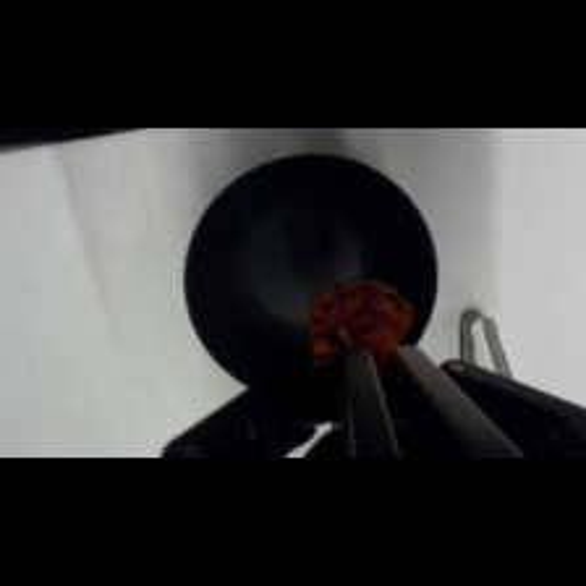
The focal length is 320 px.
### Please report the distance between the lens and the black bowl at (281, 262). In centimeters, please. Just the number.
27.3

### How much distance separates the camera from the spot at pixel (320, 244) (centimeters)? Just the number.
27.1

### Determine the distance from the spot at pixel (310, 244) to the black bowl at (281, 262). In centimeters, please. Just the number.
2.9

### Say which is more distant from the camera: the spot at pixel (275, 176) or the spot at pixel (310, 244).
spot at pixel (310, 244)

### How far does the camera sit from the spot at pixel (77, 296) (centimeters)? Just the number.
27.3

